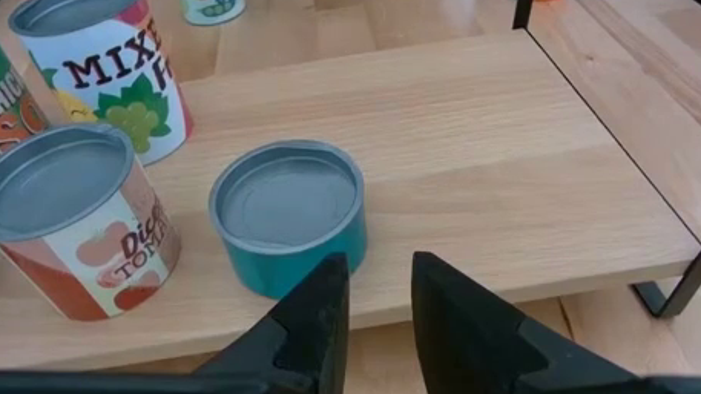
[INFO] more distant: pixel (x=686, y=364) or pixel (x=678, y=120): Pixel (x=678, y=120)
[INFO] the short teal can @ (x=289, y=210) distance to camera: 21 cm
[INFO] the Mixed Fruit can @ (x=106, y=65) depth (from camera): 23 cm
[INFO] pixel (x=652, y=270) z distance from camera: 21 cm
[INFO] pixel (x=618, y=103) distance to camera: 35 cm
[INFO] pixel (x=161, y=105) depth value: 26 cm
